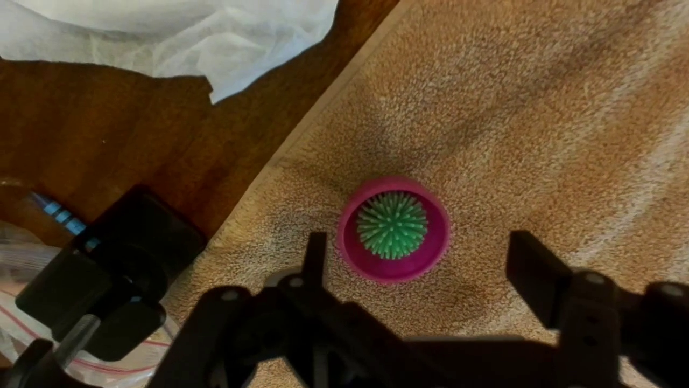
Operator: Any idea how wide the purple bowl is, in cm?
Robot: 5.8 cm
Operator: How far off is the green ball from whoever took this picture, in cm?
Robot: 20.4 cm
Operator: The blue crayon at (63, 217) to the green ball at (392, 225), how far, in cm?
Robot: 19.2 cm
